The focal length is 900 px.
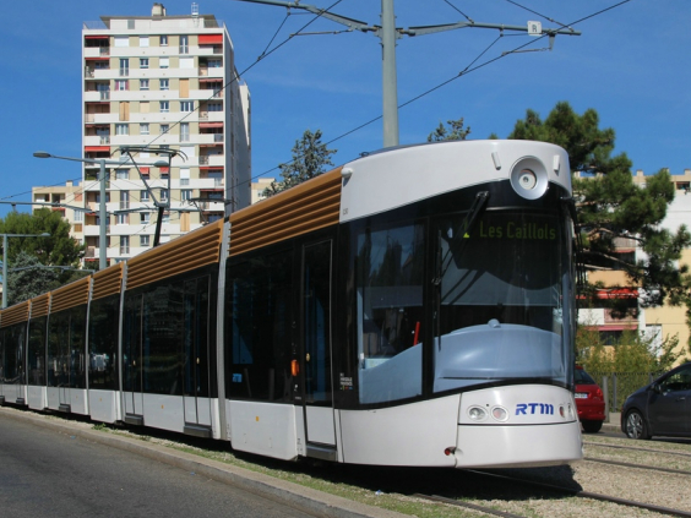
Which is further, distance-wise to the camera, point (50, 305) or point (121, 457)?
point (50, 305)

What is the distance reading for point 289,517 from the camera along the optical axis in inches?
307

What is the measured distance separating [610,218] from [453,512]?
2175cm

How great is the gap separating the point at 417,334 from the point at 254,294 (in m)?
3.52

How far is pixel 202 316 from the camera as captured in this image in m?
13.0

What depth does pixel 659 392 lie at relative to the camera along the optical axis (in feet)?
51.8

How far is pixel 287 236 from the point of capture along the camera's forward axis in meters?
10.3

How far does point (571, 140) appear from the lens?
28451mm

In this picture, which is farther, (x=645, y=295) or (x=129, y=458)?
(x=645, y=295)

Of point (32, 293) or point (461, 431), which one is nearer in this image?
point (461, 431)

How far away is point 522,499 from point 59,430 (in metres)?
13.0

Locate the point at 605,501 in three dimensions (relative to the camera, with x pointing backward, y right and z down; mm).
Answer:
(-8007, 2318, 2160)

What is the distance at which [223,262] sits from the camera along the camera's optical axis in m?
12.4

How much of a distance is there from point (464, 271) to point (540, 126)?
21504 millimetres

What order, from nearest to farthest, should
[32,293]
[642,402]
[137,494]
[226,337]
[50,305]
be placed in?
[137,494]
[226,337]
[642,402]
[50,305]
[32,293]

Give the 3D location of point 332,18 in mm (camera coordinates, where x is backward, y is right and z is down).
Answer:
(-14075, -200, -3743)

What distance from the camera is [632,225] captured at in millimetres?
27868

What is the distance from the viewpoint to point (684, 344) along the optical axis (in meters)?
60.3

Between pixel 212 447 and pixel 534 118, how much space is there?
744 inches

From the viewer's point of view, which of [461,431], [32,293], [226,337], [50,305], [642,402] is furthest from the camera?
[32,293]

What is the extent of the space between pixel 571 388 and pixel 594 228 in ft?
67.4

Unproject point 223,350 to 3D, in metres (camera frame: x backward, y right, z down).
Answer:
(-12.13, -1.64, 1.24)

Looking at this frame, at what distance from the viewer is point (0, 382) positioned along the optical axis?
3070cm
